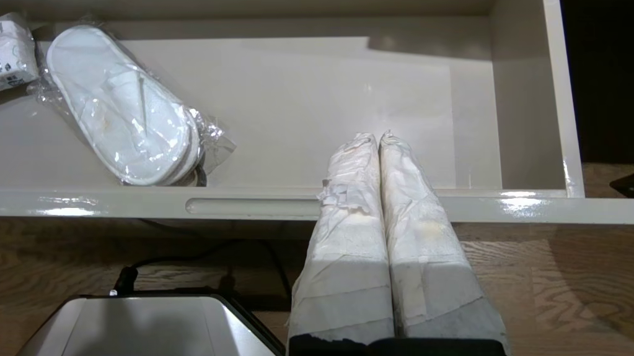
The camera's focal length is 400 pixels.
From the lens, the spot at pixel <91, 195> is about 29 cm away.
The depth of the spot at pixel <575, 330> is 80 cm.
From the look of it, the spot at pixel <592, 48> is 94 cm from the camera.
Looking at the spot at pixel <628, 53> and the spot at pixel <96, 85>, the camera sits closer to the spot at pixel <96, 85>.
